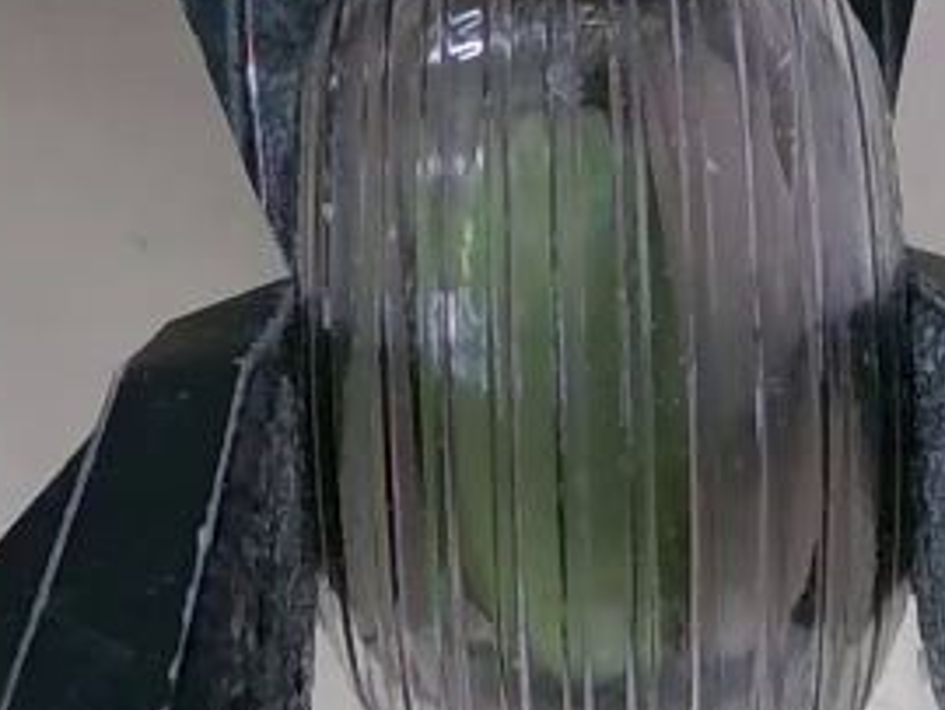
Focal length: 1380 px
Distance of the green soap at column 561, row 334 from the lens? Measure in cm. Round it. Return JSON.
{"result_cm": 8}
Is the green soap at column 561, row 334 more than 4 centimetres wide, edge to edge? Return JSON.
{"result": false}
